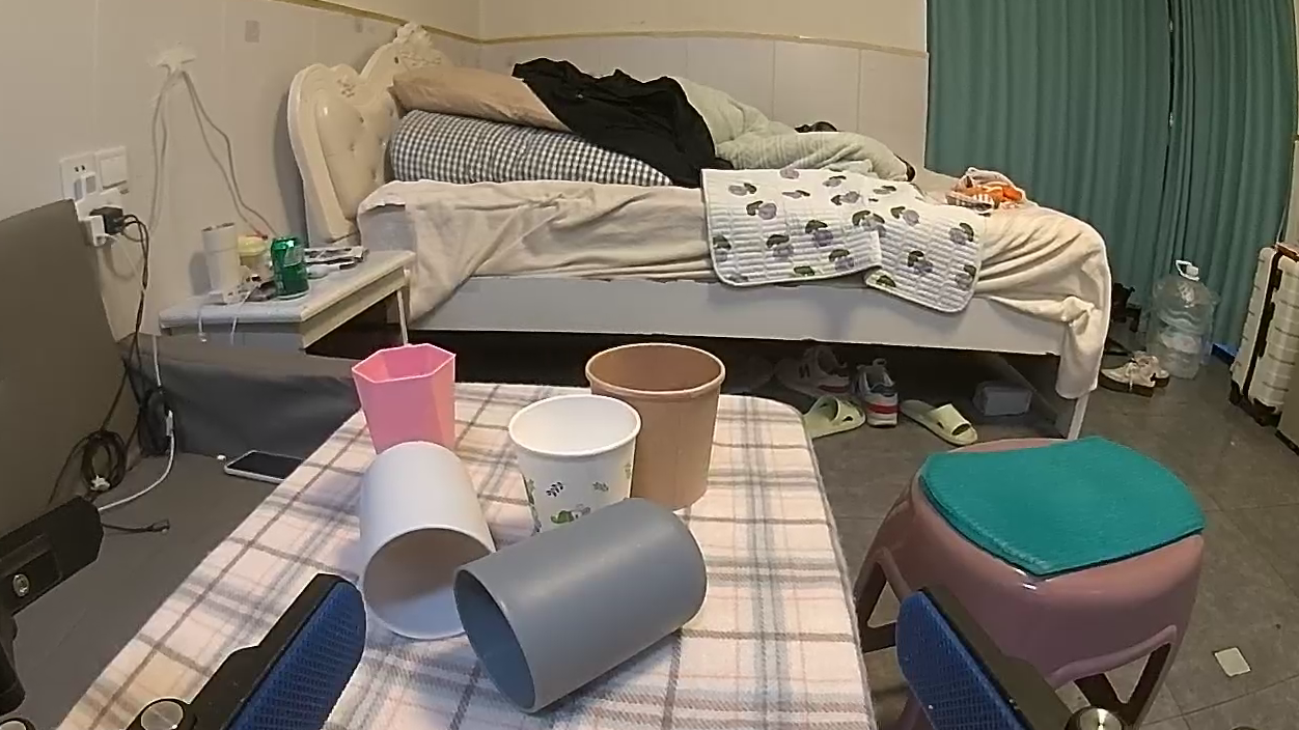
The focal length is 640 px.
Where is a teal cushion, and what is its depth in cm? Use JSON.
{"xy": [1057, 508], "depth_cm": 46.5}
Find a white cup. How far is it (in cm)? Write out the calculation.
Pixel: (573, 443)
Edge pixels: (521, 471), (634, 439)
Span in pixels = √((634 - 521)² + (471 - 439)²) = 117 px
Physical span ≈ 6.3 cm
Distance from the camera = focal length · physical span / span in pixels = 640 · 6.3 / 117 = 34.5 cm
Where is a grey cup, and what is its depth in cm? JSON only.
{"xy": [561, 607], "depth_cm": 24.7}
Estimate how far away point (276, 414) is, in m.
0.828
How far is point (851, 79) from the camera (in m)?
2.555
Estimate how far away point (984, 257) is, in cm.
134.2
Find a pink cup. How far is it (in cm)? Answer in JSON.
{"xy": [406, 387], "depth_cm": 37.7}
